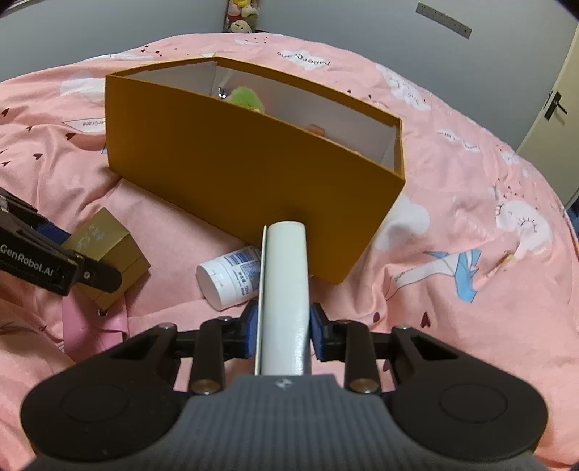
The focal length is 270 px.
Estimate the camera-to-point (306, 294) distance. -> 14.2 cm
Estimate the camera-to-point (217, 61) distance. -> 34.7 cm
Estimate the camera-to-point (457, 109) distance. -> 156.4 cm
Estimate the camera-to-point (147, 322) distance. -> 20.1 cm
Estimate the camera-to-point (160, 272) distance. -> 22.0 cm
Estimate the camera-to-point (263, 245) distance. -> 16.7 cm
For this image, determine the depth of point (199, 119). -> 18.8 cm
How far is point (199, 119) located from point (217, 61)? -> 25.1 cm
